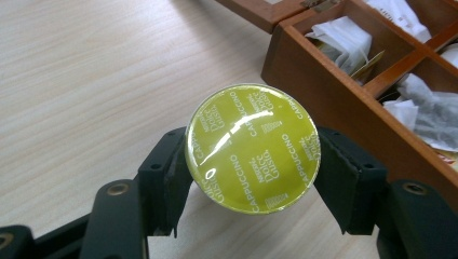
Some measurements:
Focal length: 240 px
Looking through the camera, the green-lidded coffee capsule at (253, 153) is about 8.3 centimeters away.
The width of the green-lidded coffee capsule at (253, 153) is 4.8 centimeters.
The tea bag at (347, 40) is at a depth of 14.7 centimeters.
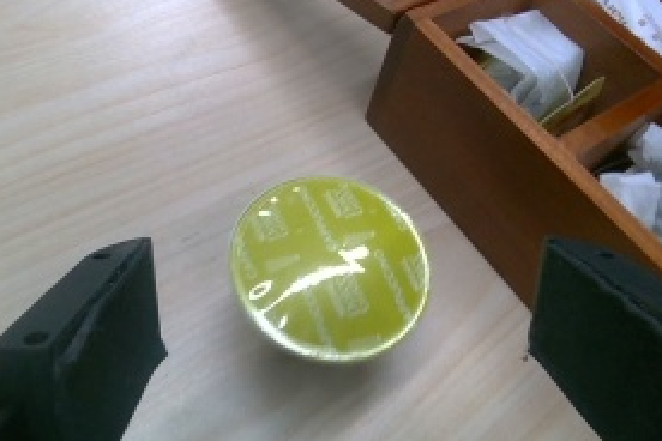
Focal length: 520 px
Looking through the camera, the tea bag at (533, 65) is about 16.3 centimeters away.
The green-lidded coffee capsule at (327, 252) is at a depth of 13.3 centimeters.
